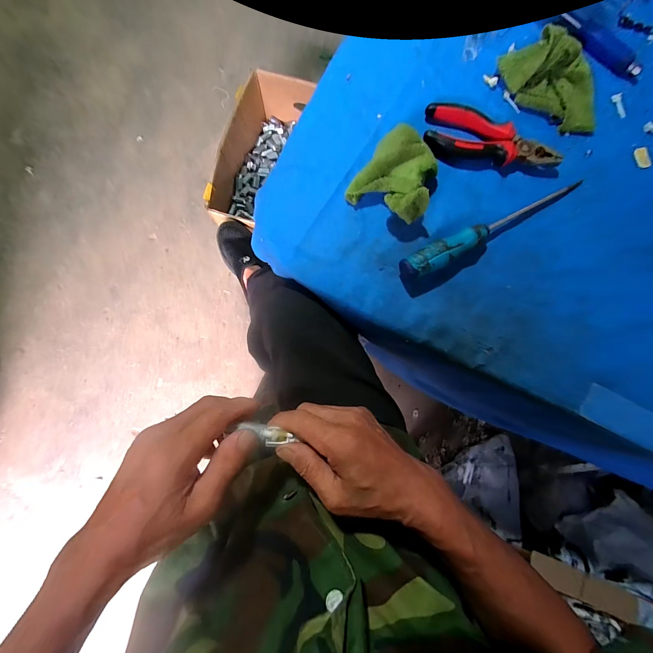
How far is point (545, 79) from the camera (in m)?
0.339
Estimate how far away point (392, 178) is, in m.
0.312
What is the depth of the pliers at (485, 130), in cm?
35.7
